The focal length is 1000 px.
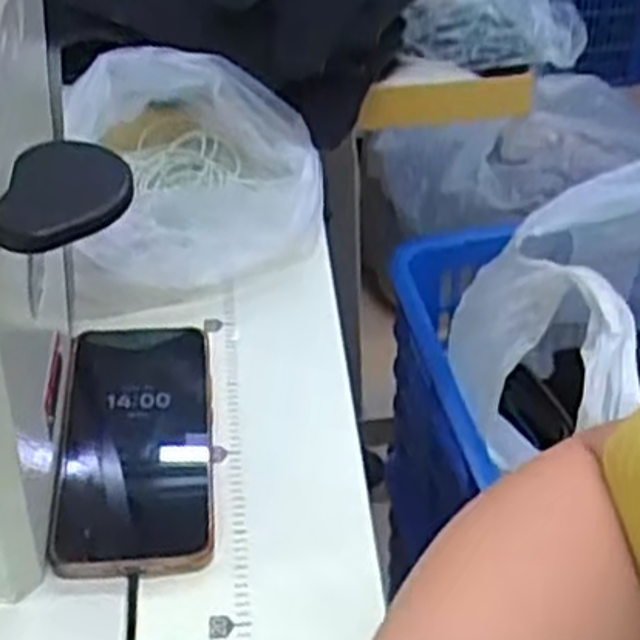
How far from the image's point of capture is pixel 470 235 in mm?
904

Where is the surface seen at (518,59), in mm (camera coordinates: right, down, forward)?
(147, -192, 729)

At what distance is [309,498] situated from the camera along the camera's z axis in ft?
1.643

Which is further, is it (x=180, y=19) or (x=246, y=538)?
(x=180, y=19)

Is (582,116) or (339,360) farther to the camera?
(582,116)

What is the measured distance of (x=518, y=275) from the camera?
717 mm

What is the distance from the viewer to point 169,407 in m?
0.536

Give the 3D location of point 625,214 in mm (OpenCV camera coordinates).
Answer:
(269, -93, 875)

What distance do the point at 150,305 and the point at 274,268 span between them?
0.257 feet

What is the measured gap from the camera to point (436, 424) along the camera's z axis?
0.822m

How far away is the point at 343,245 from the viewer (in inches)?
48.27

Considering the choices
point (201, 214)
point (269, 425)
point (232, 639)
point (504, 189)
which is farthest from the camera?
point (504, 189)

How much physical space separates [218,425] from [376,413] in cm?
81.5

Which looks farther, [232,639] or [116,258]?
[116,258]

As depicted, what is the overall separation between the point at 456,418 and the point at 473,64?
265 mm

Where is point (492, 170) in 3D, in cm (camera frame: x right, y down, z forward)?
(26.0, -22.5, 149.8)

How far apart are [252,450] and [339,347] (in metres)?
0.084

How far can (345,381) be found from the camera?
55.6 cm

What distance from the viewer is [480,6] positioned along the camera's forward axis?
0.729 metres

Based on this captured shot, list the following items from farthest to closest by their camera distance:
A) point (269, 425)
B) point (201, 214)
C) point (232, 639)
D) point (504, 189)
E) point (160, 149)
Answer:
point (504, 189)
point (160, 149)
point (201, 214)
point (269, 425)
point (232, 639)

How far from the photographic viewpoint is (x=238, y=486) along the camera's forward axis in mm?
510

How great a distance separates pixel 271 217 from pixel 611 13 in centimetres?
167.8

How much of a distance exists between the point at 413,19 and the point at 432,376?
28.7 cm
